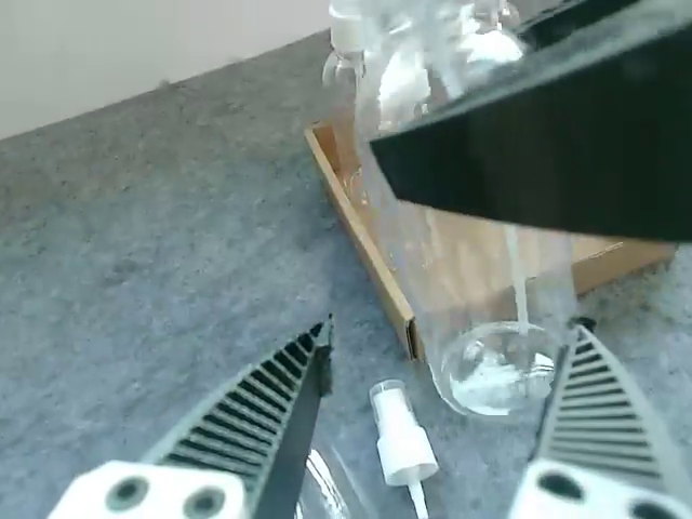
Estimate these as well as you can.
[INFO] measured depth of point column 457, row 58: 93 mm.
[INFO] sensor-to-point column 635, row 310 distance: 237 mm.
[INFO] range the cardboard box located at column 367, row 252 to point column 49, row 364: 189 mm.
[INFO] the cardboard box located at column 367, row 252 depth: 235 mm.
[INFO] depth at point column 400, row 66: 96 mm.
